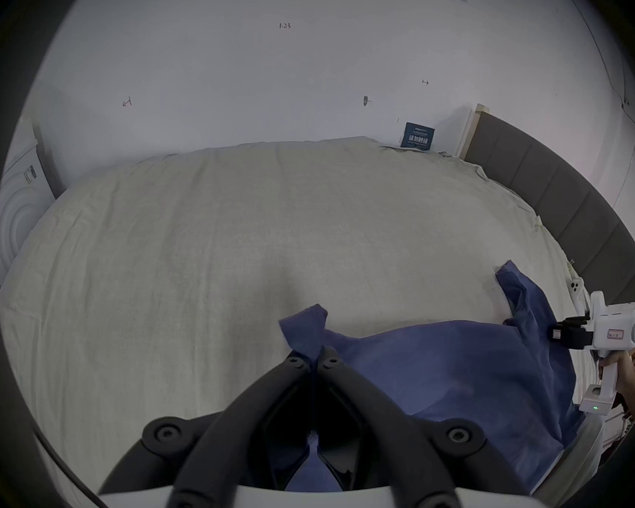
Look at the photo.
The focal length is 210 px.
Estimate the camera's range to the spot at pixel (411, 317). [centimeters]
26.0 cm.
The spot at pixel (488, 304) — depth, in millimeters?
282 mm.
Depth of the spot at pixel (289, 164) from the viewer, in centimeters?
54.1 cm.
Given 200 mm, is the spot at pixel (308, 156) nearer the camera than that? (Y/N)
N.
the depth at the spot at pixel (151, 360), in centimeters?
17.8 cm.
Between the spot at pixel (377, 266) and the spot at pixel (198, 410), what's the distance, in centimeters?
30.6 cm.
